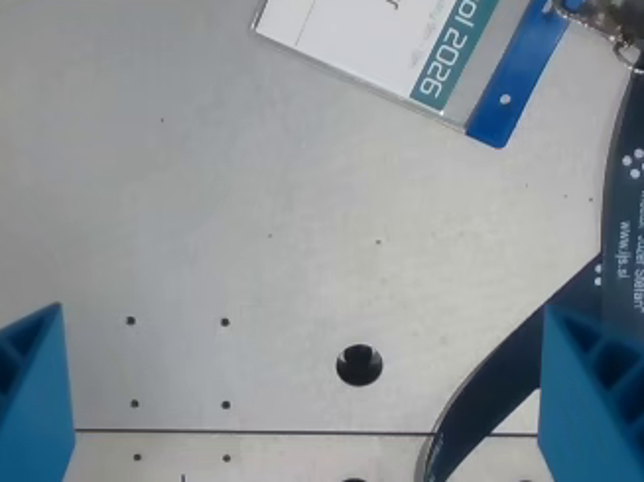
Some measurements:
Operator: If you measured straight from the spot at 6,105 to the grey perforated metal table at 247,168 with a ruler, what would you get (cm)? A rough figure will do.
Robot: Roughly 9 centimetres.
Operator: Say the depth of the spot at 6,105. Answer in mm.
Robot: Roughly 423 millimetres.
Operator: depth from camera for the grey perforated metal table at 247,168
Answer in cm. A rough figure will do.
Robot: Roughly 43 centimetres.
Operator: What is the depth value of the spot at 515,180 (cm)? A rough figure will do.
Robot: Roughly 43 centimetres.
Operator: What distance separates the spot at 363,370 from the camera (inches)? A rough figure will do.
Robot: Roughly 18 inches.
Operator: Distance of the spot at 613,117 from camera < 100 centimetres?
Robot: Yes.
